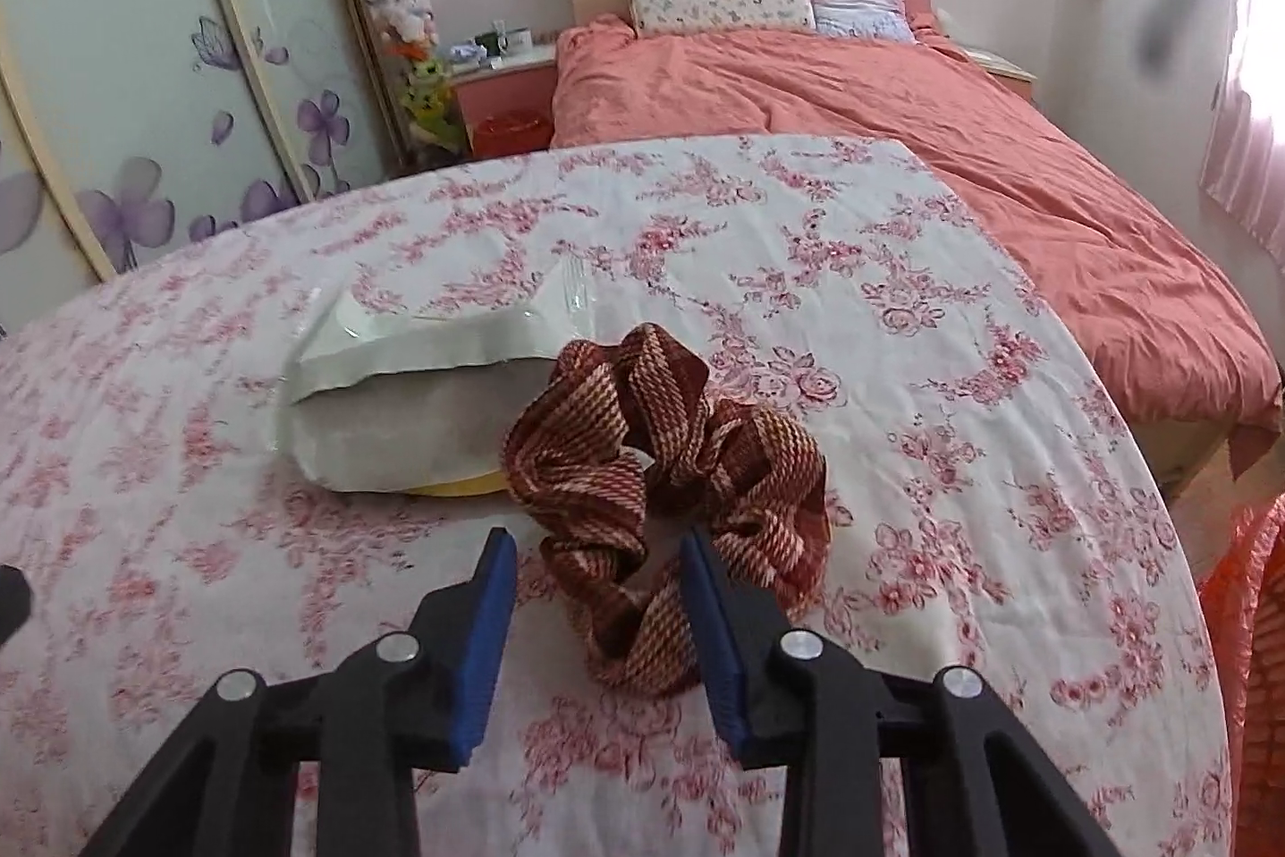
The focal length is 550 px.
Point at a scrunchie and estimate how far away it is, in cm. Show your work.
Position in the image: (666, 473)
Opposite edges: (542, 556), (804, 428)
Apparent size = √((804 − 542)² + (556 − 428)²) = 292 px
Physical size ≈ 7.6 cm
Depth = focal length × physical size ÷ apparent size = 550 × 7.6 ÷ 292 = 14.3 cm
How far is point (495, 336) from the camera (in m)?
0.172
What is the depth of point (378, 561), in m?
0.165
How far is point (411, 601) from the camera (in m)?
0.155
